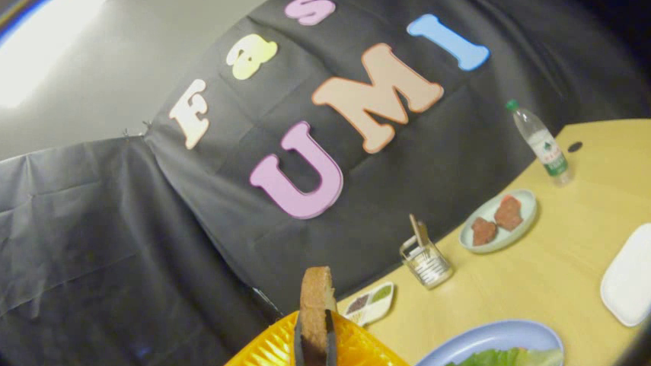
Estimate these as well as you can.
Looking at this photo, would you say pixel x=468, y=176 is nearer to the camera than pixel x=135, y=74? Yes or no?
yes
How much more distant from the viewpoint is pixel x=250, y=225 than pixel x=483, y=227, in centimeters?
About 44.7 cm further away.
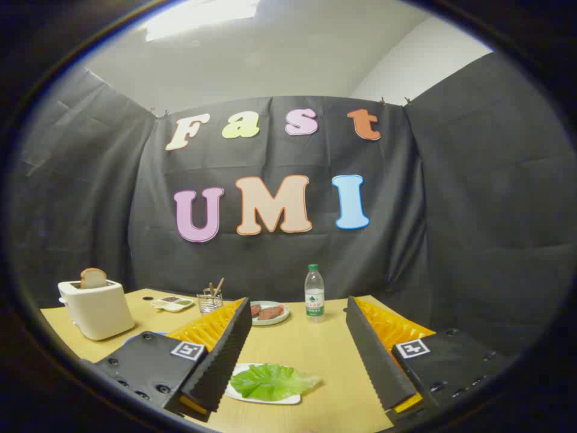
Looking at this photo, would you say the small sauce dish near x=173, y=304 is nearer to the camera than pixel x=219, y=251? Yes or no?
yes
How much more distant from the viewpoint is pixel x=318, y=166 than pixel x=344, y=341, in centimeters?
About 60.7 cm further away.
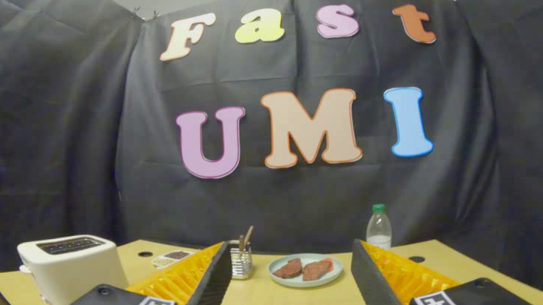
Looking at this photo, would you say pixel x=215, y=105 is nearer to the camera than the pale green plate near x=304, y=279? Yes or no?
no
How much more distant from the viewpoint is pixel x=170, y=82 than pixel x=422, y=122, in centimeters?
About 23.2 cm further away.
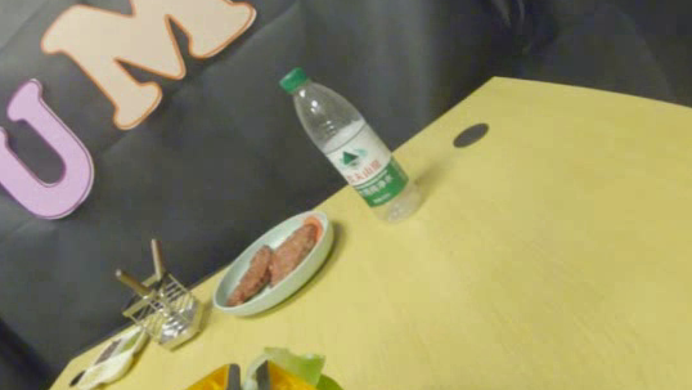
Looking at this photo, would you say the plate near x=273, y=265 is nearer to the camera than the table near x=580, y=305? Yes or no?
no
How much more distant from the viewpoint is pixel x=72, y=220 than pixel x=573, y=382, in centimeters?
About 62.1 cm further away.
